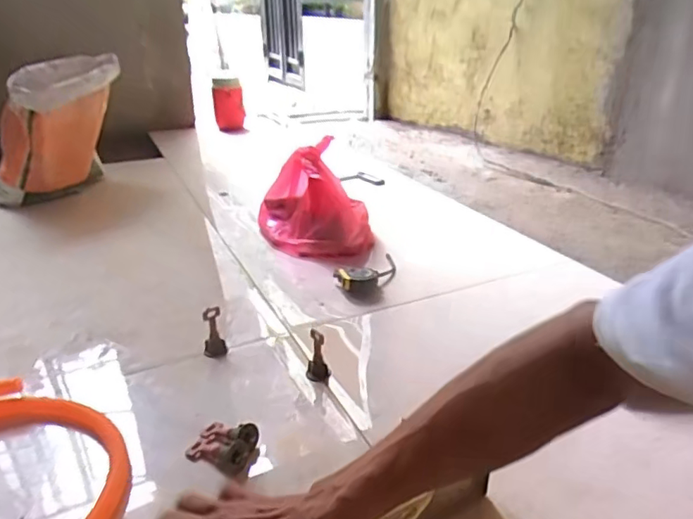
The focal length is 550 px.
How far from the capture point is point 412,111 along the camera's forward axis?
9.173 ft

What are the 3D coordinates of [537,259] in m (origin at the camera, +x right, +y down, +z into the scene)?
(0.420, 0.001, 1.193)

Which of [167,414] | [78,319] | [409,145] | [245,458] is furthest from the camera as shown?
[409,145]

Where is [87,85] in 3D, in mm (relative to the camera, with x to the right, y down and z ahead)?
(-661, -446, 1468)

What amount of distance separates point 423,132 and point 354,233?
60.15 inches

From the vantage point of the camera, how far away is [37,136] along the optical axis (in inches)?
54.58

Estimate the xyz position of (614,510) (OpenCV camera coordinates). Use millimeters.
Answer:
(250, 234, 496)

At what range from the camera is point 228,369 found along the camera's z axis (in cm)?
76.9

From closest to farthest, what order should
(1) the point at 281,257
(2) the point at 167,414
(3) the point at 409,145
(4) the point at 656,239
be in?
(2) the point at 167,414
(1) the point at 281,257
(4) the point at 656,239
(3) the point at 409,145

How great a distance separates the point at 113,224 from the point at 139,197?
0.118 m

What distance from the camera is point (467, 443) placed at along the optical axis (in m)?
0.339

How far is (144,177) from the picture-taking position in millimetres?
1721

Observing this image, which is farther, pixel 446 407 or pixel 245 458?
pixel 245 458

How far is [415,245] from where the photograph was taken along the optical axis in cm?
160.8

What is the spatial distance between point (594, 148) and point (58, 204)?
5.463 feet

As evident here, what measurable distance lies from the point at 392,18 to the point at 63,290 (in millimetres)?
2148

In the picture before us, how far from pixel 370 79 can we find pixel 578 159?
1.237 meters

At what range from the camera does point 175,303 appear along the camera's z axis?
93.7 centimetres

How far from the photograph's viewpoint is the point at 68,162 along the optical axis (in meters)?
1.494

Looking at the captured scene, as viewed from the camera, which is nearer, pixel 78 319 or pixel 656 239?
pixel 78 319

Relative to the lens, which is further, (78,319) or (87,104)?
(87,104)

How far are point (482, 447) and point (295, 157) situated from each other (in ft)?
3.175

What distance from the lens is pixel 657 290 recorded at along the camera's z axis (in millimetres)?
264
